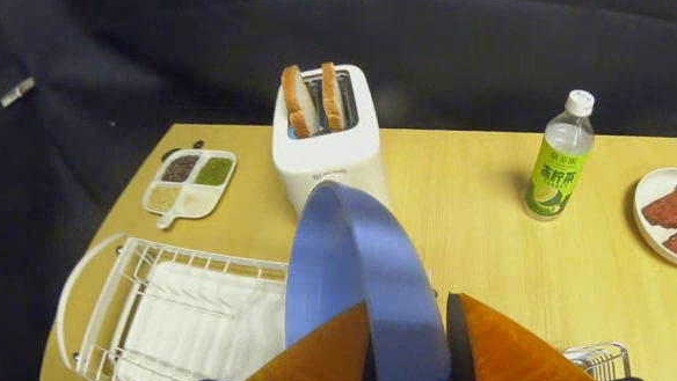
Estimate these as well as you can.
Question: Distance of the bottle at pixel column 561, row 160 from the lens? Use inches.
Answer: Approx. 14.5 inches

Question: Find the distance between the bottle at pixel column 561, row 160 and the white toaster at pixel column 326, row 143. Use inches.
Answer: Approx. 10.3 inches

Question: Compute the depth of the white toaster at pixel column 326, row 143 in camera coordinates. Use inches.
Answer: Approx. 15.7 inches

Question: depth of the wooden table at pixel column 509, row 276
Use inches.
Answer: Approx. 16.3 inches

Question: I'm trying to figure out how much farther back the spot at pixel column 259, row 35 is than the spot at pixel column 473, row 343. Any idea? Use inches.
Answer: Approx. 19.4 inches

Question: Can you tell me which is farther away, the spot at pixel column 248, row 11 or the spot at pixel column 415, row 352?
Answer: The spot at pixel column 248, row 11

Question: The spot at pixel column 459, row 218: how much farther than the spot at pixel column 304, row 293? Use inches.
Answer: Approx. 9.6 inches

